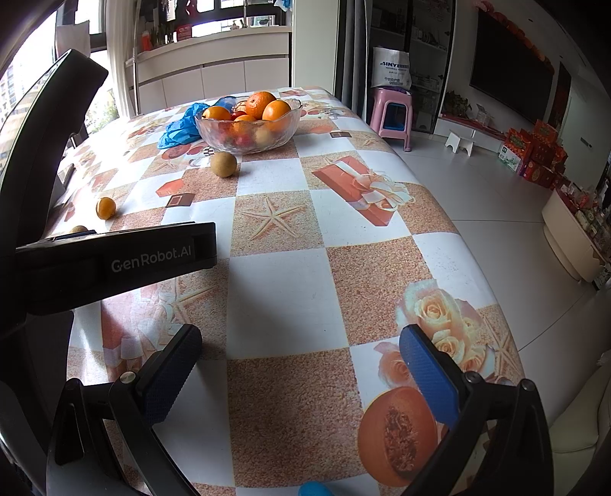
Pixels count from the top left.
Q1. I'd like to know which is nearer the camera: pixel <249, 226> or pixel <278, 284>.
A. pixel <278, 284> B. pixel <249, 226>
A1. A

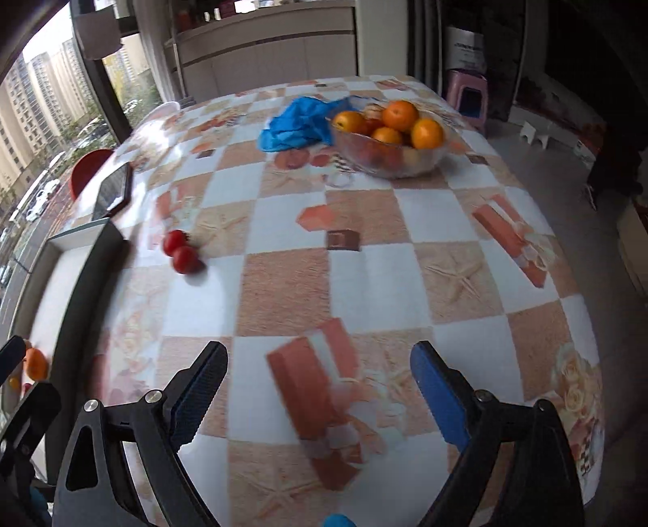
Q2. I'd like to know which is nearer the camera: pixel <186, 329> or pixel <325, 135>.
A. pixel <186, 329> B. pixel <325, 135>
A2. A

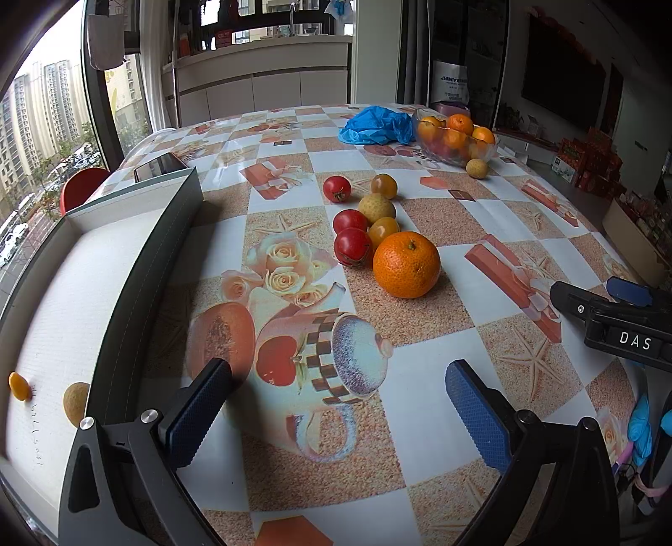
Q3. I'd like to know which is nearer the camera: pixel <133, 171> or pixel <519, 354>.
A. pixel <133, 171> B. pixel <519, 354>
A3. B

